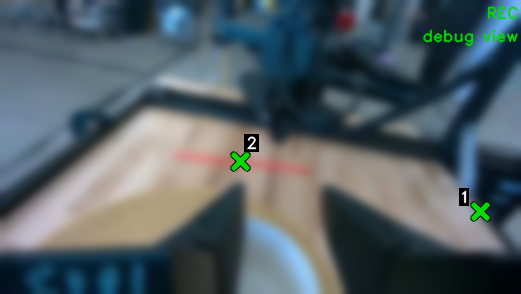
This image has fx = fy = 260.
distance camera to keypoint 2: 49.8 cm
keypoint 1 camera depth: 48.3 cm
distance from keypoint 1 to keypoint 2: 45.4 cm
